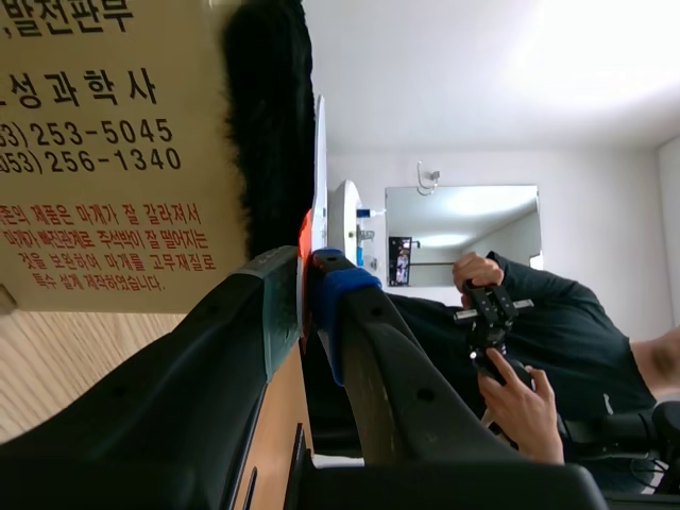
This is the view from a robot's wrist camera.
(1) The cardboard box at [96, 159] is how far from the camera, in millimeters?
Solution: 112 millimeters
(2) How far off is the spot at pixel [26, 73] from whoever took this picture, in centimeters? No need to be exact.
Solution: 10 centimeters
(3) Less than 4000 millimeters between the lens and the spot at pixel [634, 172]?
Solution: Yes
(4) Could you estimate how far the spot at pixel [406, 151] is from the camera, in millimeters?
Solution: 2397 millimeters
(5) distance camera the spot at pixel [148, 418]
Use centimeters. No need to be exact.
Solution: 6 centimeters
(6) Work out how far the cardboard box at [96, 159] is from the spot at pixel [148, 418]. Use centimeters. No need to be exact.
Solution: 8 centimeters
